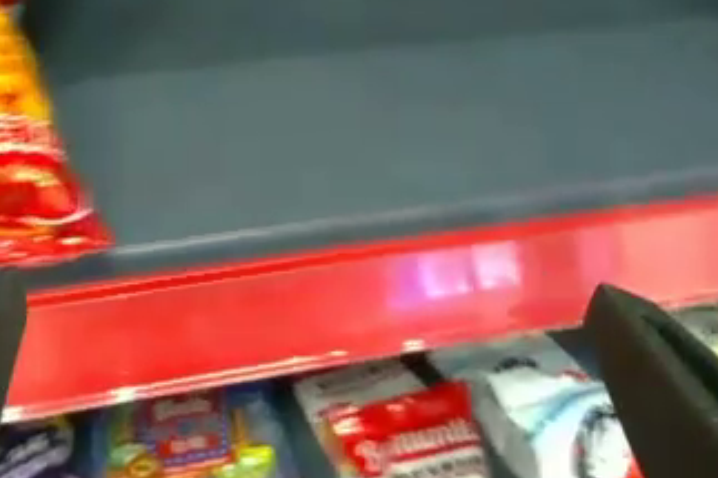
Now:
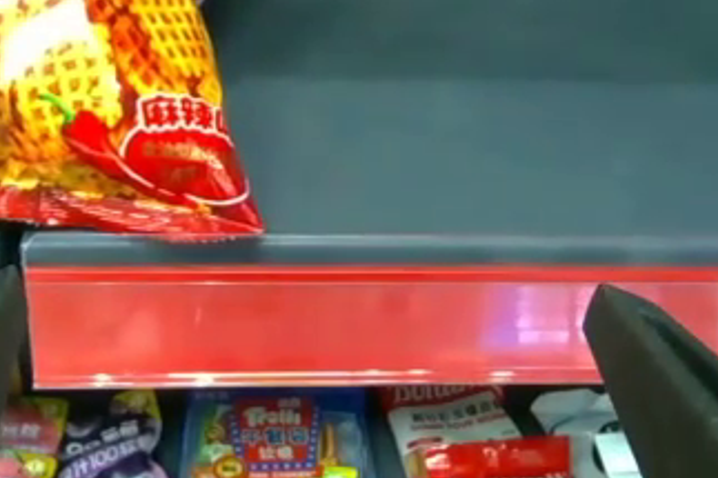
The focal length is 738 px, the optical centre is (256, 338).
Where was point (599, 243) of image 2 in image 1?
[445, 207]
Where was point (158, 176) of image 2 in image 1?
out of view
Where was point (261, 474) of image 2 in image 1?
[176, 468]
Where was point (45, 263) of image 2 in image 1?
out of view
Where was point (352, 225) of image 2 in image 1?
[203, 222]
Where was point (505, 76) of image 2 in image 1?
[344, 45]
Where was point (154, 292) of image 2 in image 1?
hidden
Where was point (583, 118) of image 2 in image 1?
[422, 80]
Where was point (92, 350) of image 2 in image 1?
out of view
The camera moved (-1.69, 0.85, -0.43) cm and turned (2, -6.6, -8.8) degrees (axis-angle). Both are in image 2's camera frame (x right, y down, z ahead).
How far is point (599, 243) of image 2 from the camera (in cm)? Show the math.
Match in image 1: (445, 207)
Lens distortion: small
Corrected for the turn = (445, 207) rotated by (-2, 6.6, 8.8) degrees = (554, 267)
Shift in x = 554 - 599 = -45 px
Pixels from centre = 554 - 256 = 298 px
Depth = (focal length * move right - pixels from centre * move ahead) / shift = (738 * (-1.69) - 298 * (-0.43)) / (-45) = (-1247.22 - (-128.14)) / (-45) = -1119.08 / (-45) = 24.9 cm
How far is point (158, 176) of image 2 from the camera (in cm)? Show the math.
Match in image 1: out of view, so can't triangulate
Depth by eye ≈ 22.7 cm
